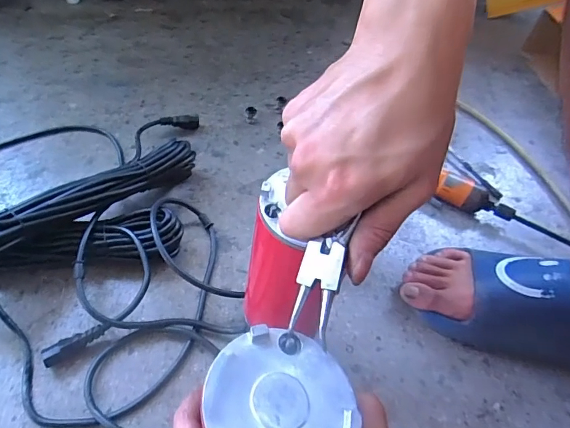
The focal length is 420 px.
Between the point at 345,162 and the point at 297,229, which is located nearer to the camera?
the point at 345,162

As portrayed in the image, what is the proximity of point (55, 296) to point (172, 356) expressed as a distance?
6.28 inches

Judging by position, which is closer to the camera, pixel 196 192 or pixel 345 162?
pixel 345 162

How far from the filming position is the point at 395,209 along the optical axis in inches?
9.38

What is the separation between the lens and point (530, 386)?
508 millimetres

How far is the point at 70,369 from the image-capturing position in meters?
0.419

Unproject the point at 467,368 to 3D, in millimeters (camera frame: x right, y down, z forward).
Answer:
(190, 166, 503)

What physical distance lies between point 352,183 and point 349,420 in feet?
0.374

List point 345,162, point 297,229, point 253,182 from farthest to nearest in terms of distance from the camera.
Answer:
point 253,182 → point 297,229 → point 345,162

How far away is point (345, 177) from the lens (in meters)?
0.220

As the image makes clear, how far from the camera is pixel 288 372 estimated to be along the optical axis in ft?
0.728

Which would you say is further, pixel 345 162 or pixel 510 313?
pixel 510 313

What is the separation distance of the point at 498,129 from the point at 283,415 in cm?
74.2

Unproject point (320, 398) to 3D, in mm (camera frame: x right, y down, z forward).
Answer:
(15, 91, 217)

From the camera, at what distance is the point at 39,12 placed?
2.948 feet

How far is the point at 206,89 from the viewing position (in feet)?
2.530

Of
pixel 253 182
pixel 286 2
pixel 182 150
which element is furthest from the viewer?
pixel 286 2

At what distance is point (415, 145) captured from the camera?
0.731 feet

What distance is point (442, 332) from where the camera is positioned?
523 mm

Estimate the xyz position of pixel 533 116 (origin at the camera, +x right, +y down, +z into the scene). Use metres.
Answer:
(0.437, -0.179, 0.844)

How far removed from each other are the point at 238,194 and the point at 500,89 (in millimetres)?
590

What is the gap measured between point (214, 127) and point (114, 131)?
16.5 centimetres

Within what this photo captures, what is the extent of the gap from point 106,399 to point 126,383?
0.023 m
